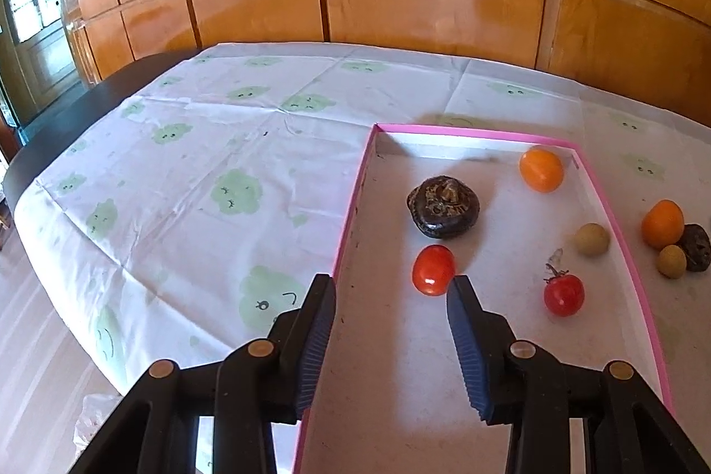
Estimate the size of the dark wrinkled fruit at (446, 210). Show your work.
Real size ≈ 4.4 cm
Edge pixels: (424, 181), (463, 233)
Size in the image = √((463 - 424)² + (233 - 181)²) = 65 px
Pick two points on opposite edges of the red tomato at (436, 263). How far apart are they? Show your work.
Real size ≈ 2.9 cm
Edge pixels: (422, 292), (445, 247)
Size in the image = √((445 - 422)² + (292 - 247)²) = 51 px
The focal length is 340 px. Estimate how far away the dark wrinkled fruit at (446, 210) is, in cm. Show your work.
Depth = focal length × real size / size in the image = 340 × 4.4 / 65 = 23.0 cm
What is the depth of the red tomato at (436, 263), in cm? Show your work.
Depth = focal length × real size / size in the image = 340 × 2.9 / 51 = 19.3 cm
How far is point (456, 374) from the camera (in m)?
0.162
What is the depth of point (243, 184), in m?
0.283
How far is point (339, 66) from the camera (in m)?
0.463
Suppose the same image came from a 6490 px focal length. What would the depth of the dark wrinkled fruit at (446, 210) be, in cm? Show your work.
Depth = focal length × real size / size in the image = 6490 × 4.4 / 65 = 439.3 cm
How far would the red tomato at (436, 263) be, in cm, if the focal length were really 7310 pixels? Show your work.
Depth = focal length × real size / size in the image = 7310 × 2.9 / 51 = 415.7 cm
